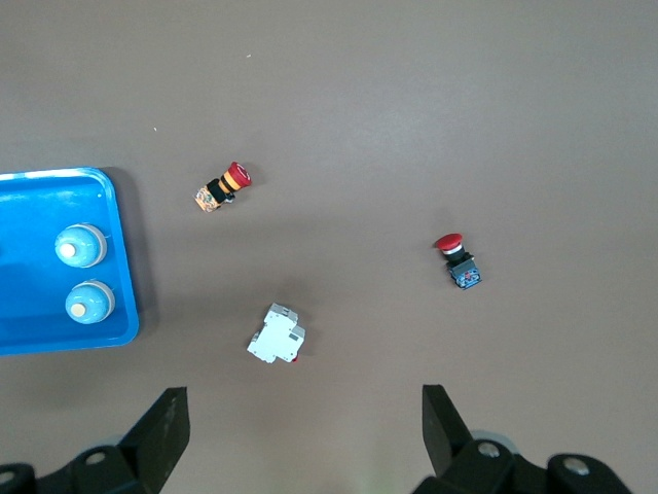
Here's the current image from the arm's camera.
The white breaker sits 43.5 centimetres from the gripper's fingertips.
